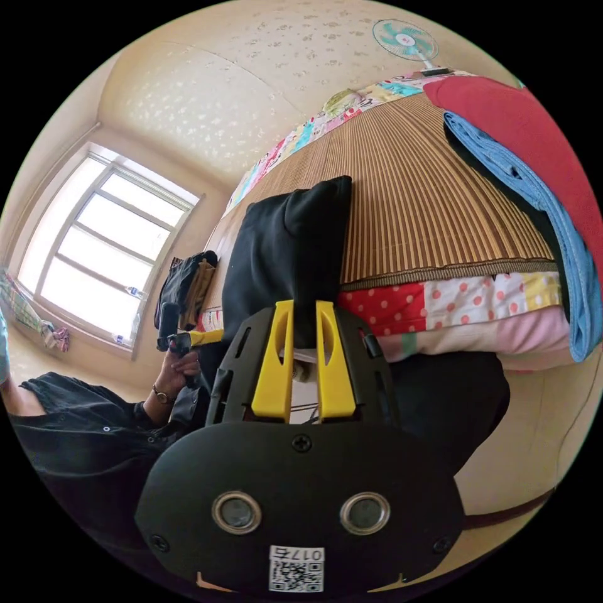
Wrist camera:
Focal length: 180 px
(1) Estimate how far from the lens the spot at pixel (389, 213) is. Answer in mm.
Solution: 236 mm.
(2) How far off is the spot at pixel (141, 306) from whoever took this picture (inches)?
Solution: 58.3 in.
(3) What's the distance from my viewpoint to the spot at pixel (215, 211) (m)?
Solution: 1.956 m.
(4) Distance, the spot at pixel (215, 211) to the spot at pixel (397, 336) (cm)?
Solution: 248.2 cm.
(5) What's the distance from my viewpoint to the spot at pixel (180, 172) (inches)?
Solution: 63.3 in.
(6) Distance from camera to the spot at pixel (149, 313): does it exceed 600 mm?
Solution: Yes.
